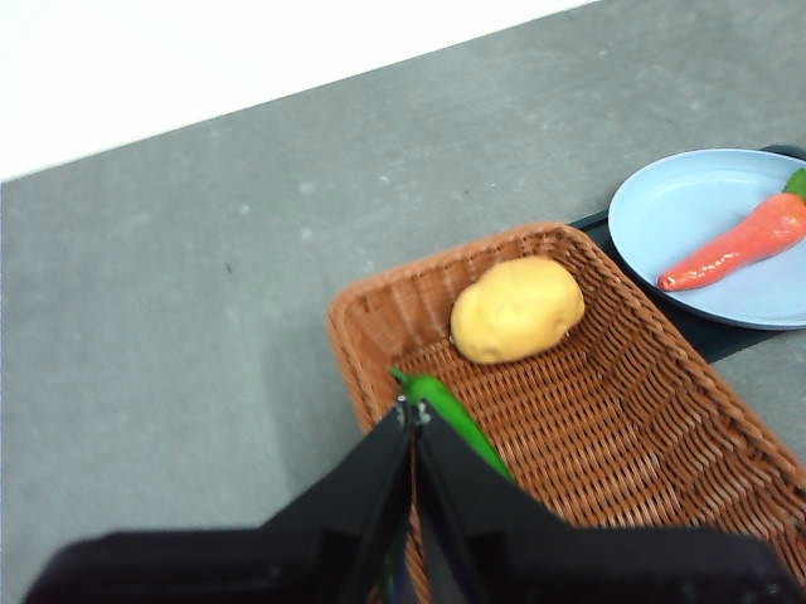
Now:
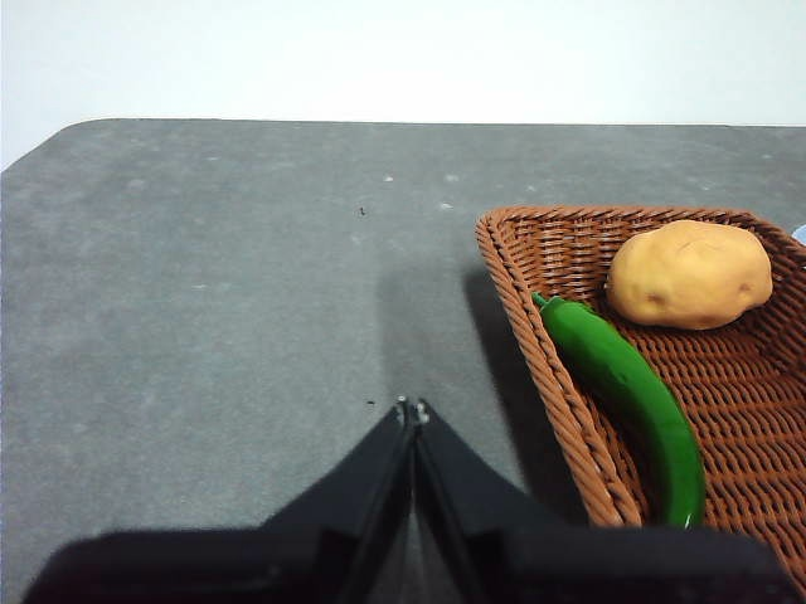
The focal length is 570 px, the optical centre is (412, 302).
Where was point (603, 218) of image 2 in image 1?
[439, 268]
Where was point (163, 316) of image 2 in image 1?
[80, 477]
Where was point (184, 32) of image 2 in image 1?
out of view
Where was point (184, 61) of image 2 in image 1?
out of view
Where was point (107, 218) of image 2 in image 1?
out of view
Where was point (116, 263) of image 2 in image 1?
[17, 422]
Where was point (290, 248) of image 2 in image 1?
[171, 345]
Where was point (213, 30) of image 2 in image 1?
[5, 83]
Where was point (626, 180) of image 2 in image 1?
[471, 137]
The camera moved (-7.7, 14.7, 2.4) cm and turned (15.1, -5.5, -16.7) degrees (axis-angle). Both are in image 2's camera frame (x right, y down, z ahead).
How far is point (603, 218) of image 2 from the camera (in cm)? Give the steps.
Match in image 1: (439, 268)
Lens distortion: small
With the camera's turn undone = (439, 268) rotated by (-15.1, 5.5, 16.7) degrees = (482, 436)
Shift in y = 436 - 218 = 218 px
Pixels from centre = 436 - 302 = 134 px
Depth = (focal length · move down - pixels from centre · move ahead) / shift = (570 · 14.7 - 134 · 2.4) / 218 = (8379 - 321.6) / 218 = 8057.4 / 218 = 37.0 cm
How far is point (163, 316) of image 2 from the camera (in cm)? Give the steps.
Match in image 1: (80, 477)
Lens distortion: small
With the camera's turn undone = (80, 477) rotated by (-15.1, 5.5, 16.7) degrees = (62, 536)
Shift in y = 536 - 316 = 220 px
Pixels from centre = 536 - 302 = 234 px
Depth = (focal length · move down - pixels from centre · move ahead) / shift = (570 · 14.7 - 234 · 2.4) / 220 = (8379 - 561.6) / 220 = 7817.4 / 220 = 35.5 cm
